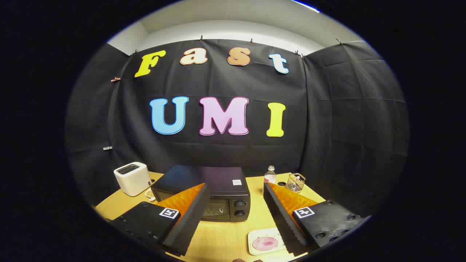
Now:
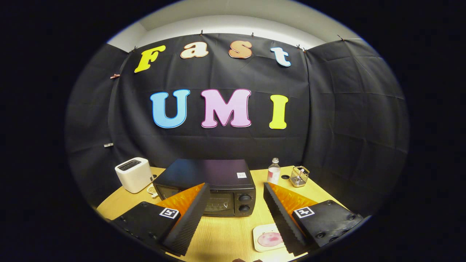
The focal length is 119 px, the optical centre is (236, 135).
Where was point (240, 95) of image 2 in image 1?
[237, 103]
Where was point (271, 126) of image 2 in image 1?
[268, 133]
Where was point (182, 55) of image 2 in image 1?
[181, 61]
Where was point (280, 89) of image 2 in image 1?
[277, 96]
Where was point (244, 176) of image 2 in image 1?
[240, 183]
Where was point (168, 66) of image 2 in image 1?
[168, 71]
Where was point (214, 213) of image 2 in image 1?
[210, 217]
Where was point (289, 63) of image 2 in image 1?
[287, 70]
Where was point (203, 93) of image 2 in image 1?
[201, 100]
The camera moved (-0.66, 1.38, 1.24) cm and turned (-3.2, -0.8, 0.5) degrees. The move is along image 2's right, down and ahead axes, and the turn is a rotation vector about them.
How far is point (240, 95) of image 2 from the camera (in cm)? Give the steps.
In image 1: (237, 103)
Lens distortion: too large to triangulate
Depth ~ 83.6 cm
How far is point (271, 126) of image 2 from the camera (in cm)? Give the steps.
In image 1: (268, 133)
Lens distortion: small
Corrected for the turn = (268, 133) rotated by (3.2, 0.8, -0.5) degrees = (270, 126)
Disparity in x = 270 - 271 = -1 px, too small to triangulate
Depth ~ 91.1 cm
